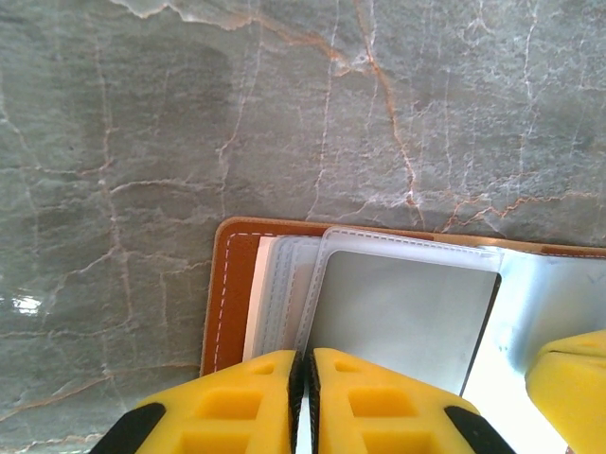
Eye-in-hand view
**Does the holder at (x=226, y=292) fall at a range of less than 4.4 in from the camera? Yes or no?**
Yes

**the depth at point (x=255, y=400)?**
2.8 in

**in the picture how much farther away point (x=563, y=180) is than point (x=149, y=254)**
1.4 in

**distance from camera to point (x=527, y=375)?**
4.5 in

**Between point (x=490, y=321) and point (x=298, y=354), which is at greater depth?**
Point (x=490, y=321)

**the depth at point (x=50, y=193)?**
2.8 in

